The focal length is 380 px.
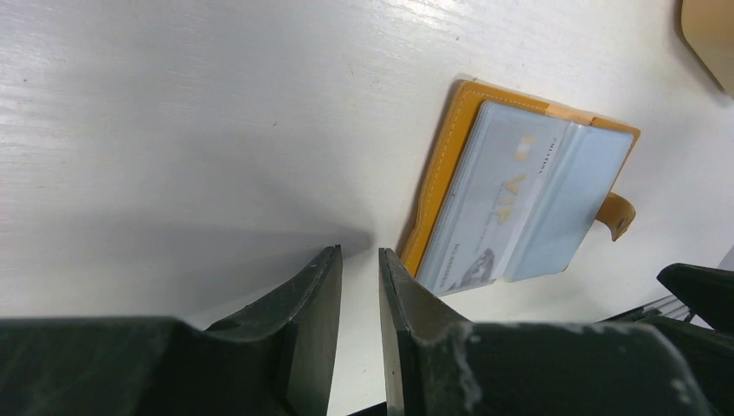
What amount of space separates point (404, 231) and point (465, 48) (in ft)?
0.254

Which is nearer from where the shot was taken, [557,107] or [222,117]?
[222,117]

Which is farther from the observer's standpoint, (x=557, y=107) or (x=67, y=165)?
(x=557, y=107)

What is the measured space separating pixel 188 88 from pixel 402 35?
67 millimetres

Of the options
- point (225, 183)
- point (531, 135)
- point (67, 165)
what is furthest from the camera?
point (531, 135)

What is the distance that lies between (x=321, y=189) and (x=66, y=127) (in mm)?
72

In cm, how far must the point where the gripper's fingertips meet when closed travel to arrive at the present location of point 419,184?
3.8

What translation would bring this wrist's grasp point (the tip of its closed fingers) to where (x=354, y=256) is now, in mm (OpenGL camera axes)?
(-3, -2, -9)

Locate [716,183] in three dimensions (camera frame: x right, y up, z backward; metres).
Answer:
(0.337, 0.029, -0.364)

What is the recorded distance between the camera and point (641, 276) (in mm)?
389

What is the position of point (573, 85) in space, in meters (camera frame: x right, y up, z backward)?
(0.096, 0.061, -0.178)

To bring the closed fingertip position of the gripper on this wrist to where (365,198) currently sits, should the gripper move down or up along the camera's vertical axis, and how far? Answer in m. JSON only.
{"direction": "up", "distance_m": 0.022}

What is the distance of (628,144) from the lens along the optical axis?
21.4 centimetres

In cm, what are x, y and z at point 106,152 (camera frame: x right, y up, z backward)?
(-6.8, 1.5, -9.5)

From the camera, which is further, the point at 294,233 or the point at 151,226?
the point at 294,233

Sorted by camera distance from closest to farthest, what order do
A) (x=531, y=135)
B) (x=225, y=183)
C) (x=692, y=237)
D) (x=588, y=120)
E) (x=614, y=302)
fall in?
(x=225, y=183) → (x=531, y=135) → (x=588, y=120) → (x=614, y=302) → (x=692, y=237)

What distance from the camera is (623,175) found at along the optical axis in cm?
25.3

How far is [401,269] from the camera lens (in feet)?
0.375

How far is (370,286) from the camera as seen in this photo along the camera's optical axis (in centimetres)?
17.3

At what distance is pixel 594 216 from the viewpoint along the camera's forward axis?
233 mm

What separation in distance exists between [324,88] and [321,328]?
7.1cm

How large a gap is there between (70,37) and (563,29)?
16.9cm

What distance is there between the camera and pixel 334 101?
0.394ft

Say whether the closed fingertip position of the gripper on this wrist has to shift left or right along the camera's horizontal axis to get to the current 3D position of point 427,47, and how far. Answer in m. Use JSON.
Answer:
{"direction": "right", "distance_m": 0.024}

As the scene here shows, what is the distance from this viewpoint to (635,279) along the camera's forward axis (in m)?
0.382

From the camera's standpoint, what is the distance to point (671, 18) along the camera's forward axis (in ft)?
0.631

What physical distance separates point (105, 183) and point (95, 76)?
0.089ft
